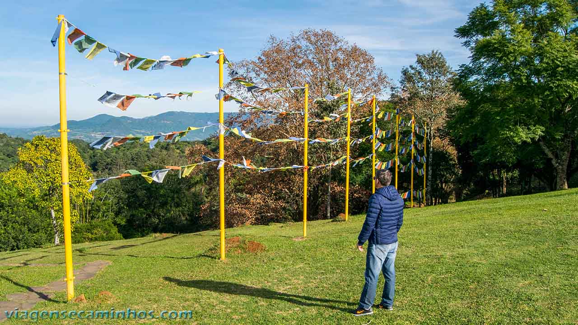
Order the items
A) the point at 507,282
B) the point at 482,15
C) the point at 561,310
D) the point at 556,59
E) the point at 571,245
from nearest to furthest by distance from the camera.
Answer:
the point at 561,310
the point at 507,282
the point at 571,245
the point at 556,59
the point at 482,15

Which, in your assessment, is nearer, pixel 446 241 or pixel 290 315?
pixel 290 315

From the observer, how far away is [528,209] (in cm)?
1399

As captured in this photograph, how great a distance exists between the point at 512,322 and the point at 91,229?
122 feet

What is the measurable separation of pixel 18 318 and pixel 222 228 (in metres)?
4.41

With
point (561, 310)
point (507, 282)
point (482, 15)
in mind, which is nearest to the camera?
point (561, 310)

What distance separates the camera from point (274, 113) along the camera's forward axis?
1150 cm

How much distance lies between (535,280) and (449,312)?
1963 millimetres

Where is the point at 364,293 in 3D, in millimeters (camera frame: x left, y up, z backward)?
(-1015, -1765, -5641)

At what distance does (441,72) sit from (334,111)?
38.4 feet

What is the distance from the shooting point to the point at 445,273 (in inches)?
292

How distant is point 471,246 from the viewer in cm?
939

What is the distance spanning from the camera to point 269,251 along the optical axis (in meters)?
10.8

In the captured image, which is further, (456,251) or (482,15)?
(482,15)

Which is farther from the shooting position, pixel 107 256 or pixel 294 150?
pixel 294 150

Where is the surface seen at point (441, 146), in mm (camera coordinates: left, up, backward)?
(-12808, 1381, -35000)

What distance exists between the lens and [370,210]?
557cm

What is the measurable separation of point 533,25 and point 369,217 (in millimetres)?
23042

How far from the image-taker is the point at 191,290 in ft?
24.3

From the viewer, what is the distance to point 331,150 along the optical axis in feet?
78.9

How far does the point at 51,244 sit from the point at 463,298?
28752mm

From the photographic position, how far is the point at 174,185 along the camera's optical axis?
43.6 metres

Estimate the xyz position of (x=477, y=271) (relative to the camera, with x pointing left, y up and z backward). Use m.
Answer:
(-3.29, -1.91, -7.32)
